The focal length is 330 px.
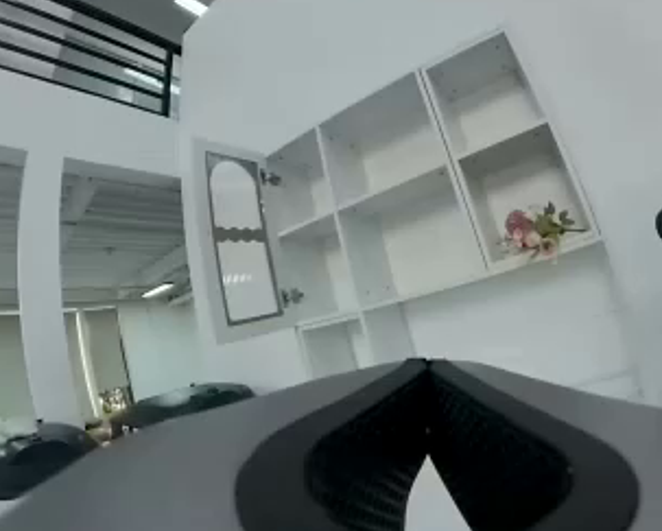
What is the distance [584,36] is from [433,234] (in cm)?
85.3

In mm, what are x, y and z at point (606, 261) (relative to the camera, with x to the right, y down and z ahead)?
(778, 16, 739)

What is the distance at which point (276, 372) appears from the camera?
162.0 cm

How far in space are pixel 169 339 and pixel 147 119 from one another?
15.893 ft

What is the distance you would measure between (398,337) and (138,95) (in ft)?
8.106

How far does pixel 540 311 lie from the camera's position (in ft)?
2.872

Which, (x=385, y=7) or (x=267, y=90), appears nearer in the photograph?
(x=385, y=7)

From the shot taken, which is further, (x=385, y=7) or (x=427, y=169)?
(x=385, y=7)

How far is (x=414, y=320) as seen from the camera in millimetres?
1152

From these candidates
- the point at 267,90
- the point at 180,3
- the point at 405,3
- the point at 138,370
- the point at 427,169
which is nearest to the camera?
the point at 427,169

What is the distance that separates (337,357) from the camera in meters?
1.248

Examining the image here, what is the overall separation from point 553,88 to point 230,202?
1109 millimetres

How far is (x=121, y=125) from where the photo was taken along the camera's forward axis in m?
1.880

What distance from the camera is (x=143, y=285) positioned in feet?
16.903

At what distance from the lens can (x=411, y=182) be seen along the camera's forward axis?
2.957 feet

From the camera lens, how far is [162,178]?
2115 millimetres

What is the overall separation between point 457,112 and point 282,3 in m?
1.321

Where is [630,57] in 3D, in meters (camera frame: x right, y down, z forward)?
(0.876, -0.614, 0.596)

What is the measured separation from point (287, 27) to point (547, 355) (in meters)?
1.905

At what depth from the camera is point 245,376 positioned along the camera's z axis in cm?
179.2

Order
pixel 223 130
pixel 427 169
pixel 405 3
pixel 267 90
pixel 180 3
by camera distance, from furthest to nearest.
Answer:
pixel 180 3 > pixel 223 130 > pixel 267 90 > pixel 405 3 > pixel 427 169

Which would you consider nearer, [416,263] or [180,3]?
[416,263]

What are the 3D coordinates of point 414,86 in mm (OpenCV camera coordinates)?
(239, -557, 904)
